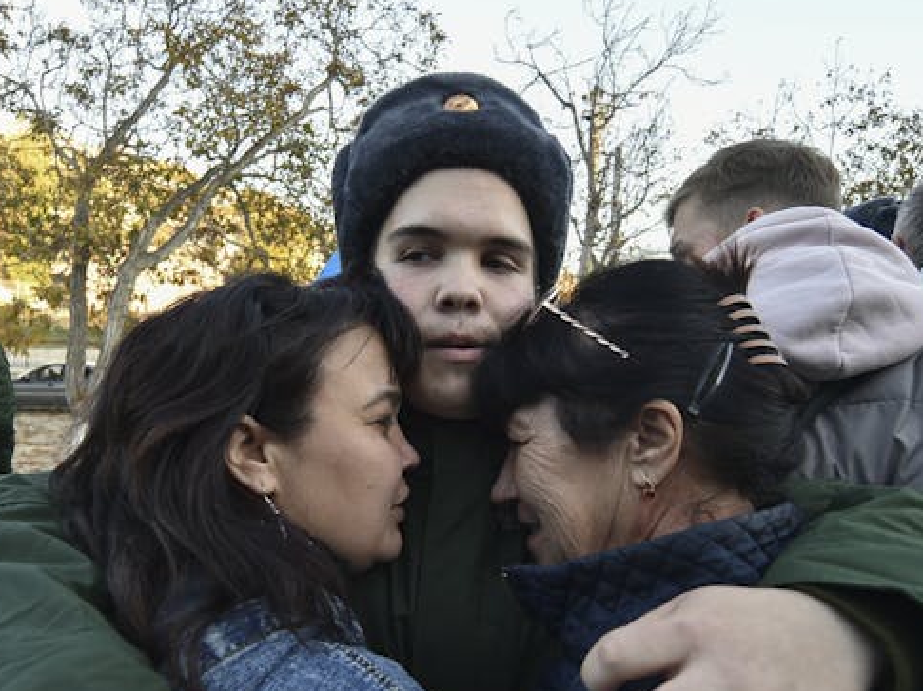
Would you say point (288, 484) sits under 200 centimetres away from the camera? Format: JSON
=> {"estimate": true}
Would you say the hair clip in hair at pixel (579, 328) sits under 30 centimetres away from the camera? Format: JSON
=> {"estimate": false}
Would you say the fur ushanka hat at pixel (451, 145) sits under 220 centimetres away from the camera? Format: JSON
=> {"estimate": true}
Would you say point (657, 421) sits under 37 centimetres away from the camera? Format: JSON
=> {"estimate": false}
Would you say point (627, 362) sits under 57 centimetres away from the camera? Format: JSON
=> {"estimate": false}
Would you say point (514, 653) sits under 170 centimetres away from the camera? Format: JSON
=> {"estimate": true}
